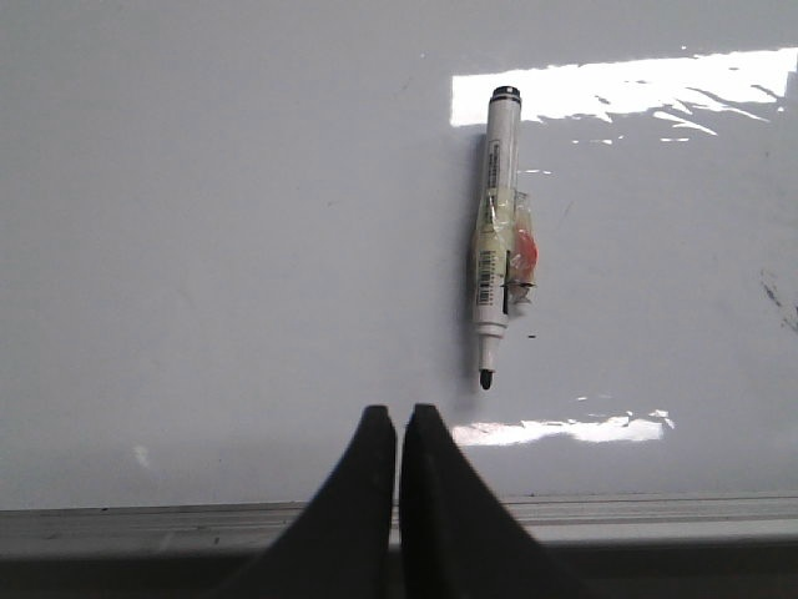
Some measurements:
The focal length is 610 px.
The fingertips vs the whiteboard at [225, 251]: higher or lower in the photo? lower
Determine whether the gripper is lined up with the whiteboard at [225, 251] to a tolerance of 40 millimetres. no
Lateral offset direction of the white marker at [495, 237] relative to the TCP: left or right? right
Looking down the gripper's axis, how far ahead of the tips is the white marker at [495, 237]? 15.2 centimetres
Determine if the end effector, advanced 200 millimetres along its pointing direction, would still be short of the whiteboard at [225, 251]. no
